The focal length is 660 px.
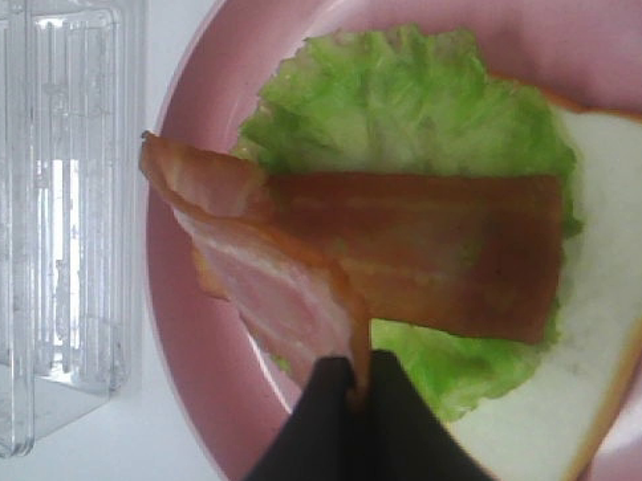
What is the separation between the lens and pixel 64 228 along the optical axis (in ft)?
1.00

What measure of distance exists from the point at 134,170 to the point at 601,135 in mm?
191

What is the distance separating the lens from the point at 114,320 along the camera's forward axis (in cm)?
29.3

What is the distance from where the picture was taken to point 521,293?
0.530 ft

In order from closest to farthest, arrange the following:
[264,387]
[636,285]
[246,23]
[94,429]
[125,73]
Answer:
[636,285] < [246,23] < [264,387] < [125,73] < [94,429]

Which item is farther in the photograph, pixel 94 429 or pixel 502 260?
pixel 94 429

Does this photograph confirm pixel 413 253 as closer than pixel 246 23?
Yes

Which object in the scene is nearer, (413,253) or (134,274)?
(413,253)

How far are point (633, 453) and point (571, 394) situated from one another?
0.03m

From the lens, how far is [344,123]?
7.43 inches

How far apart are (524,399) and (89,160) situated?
0.21 m

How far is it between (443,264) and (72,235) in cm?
19.4

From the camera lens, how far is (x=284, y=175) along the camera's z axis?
0.657 ft

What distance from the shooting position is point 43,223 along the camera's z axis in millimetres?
312

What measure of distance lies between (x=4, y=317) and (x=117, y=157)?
0.387 feet

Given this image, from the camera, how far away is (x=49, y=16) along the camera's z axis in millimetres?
295

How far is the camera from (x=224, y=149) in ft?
0.76

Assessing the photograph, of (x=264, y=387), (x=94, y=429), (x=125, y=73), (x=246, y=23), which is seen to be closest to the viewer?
(x=246, y=23)

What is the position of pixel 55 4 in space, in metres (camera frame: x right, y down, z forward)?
(-0.110, -0.098, 0.281)

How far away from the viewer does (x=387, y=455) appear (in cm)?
8.5

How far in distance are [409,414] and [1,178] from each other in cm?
29.5

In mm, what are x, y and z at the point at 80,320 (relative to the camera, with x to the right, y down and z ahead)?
(-108, 36, 304)

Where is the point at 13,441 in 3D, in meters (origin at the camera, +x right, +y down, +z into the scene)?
(-0.114, 0.075, 0.256)
